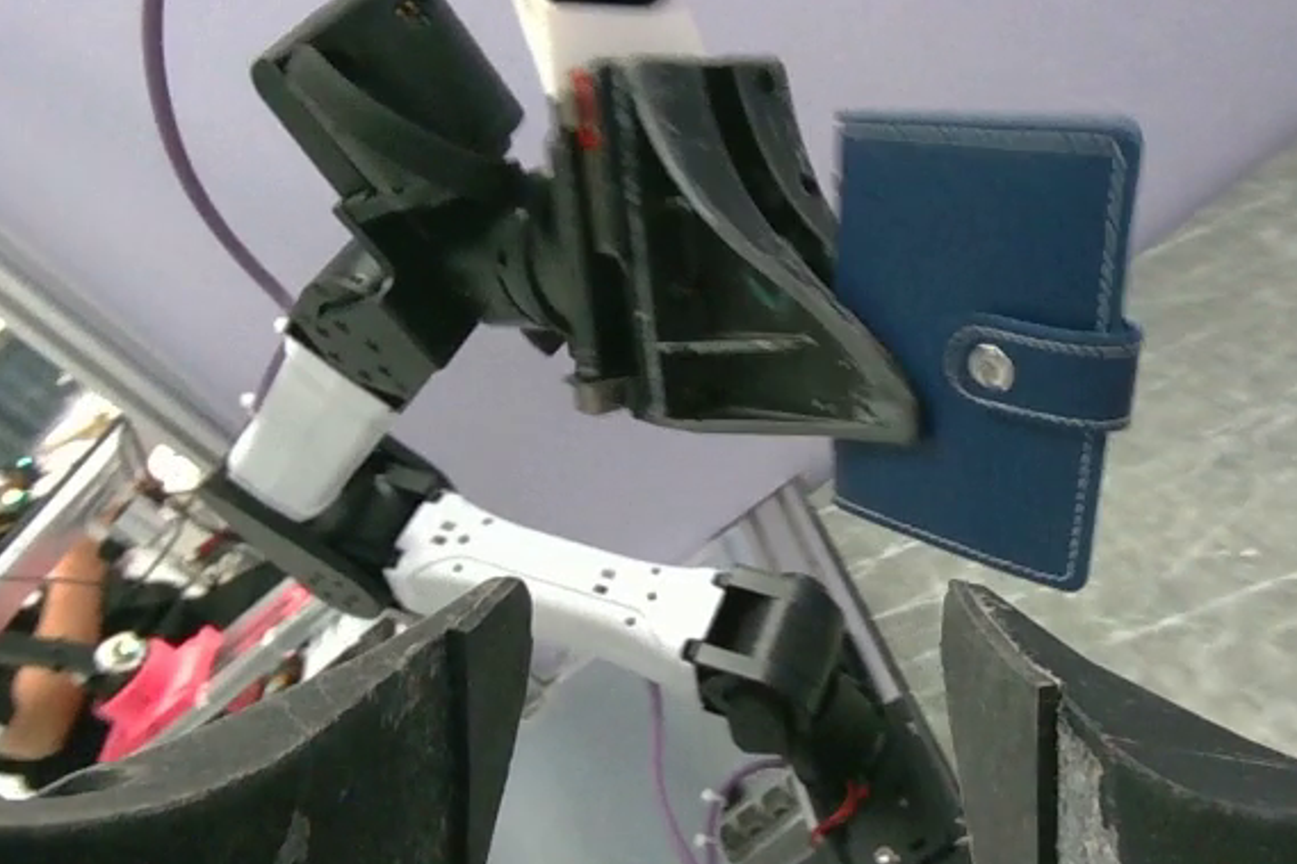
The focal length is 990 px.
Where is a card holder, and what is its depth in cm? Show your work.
Position in the image: (981, 201)
Edge pixels: (984, 563), (990, 118)
Size in the image = sqrt((990 - 984)^2 + (563 - 118)^2) = 445 px
Real size: about 10.3 cm
Distance = focal length * real size / size in the image = 990 * 10.3 / 445 = 22.9 cm
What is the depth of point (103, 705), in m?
1.296
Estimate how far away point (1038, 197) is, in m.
0.206
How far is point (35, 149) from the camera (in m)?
0.611
